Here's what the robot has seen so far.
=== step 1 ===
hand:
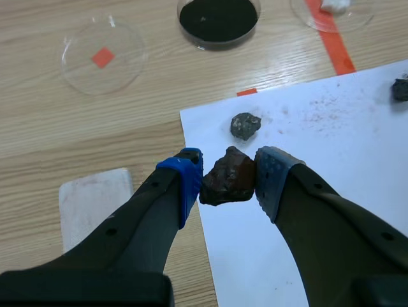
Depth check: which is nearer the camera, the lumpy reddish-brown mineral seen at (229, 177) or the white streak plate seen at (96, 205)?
the lumpy reddish-brown mineral
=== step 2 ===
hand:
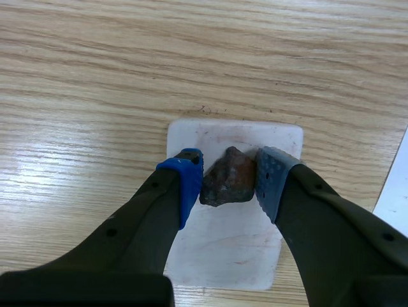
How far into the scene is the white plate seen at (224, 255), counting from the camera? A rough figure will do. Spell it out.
fourteen centimetres
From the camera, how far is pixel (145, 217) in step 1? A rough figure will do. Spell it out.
eight centimetres
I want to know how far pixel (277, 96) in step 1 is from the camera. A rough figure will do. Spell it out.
twenty-four centimetres
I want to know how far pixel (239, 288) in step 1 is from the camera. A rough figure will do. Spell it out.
twenty centimetres
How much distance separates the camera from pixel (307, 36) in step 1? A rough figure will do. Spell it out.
twenty-six centimetres
